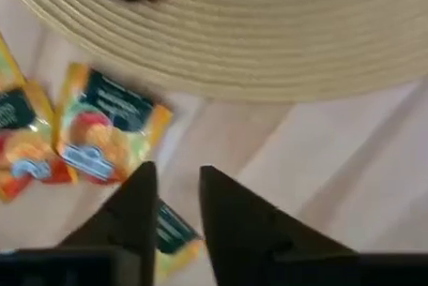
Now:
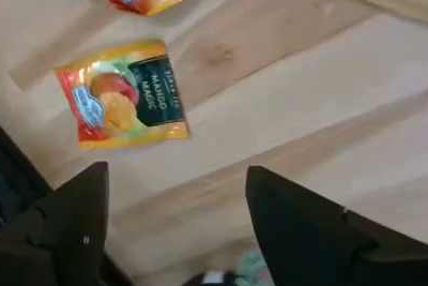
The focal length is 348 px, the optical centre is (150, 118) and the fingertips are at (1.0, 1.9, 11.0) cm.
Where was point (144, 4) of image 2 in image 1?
[119, 172]
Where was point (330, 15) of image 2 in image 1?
[260, 120]
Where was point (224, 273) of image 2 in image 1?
out of view
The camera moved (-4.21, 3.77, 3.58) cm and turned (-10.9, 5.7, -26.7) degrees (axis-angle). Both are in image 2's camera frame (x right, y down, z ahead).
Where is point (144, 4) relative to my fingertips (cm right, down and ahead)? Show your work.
In image 1: (119, 172)
Lens distortion: small
Without the rotation = (119, 172) rotated by (10.9, -5.7, 26.7) degrees = (79, 80)
Disparity in y = 80 - 4 = 76 px
Pixels from centre = 80 - 118 = -38 px
Depth = (focal length * move down - pixels from centre * move ahead) / disparity = (348 * 3.77 - (-38) * 3.58) / 76 = (1311.96 - (-136.04)) / 76 = 1448 / 76 = 19.1 cm
Right of the camera = (x - centre x) * depth / focal length = (144 - 150) * 19.1 / 348 = -0.3 cm
Down from the camera = (y - centre y) * depth / focal length = (4 - 118) * 19.1 / 348 = -6.3 cm
Offset = (right, down, depth) - fingertips = (-0.3, -6.3, 19.1) - (1.0, 1.9, 11.0) = (-1.3, -8.2, 8.1) cm
Is that point where the fingertips would close? no
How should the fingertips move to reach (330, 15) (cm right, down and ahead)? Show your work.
In image 1: (260, 120)
Lens distortion: small
Without the rotation = (260, 120) rotated by (10.9, -5.7, 26.7) degrees = (227, 97)
Disparity in x = 227 - 330 = -103 px
Pixels from centre = 227 - 150 = 77 px
Depth = (focal length * move right - pixels from centre * move ahead) / disparity = (348 * (-4.21) - 77 * 3.58) / (-103) = (-1465.08 - 275.66) / (-103) = -1740.74 / (-103) = 16.9 cm
Right of the camera = (x - centre x) * depth / focal length = (330 - 150) * 16.9 / 348 = 8.7 cm
Down from the camera = (y - centre y) * depth / focal length = (15 - 118) * 16.9 / 348 = -5.0 cm
Offset = (right, down, depth) - fingertips = (8.7, -5.0, 16.9) - (1.0, 1.9, 11.0) = (7.7, -6.9, 5.9) cm
Is that point where the fingertips would close? no
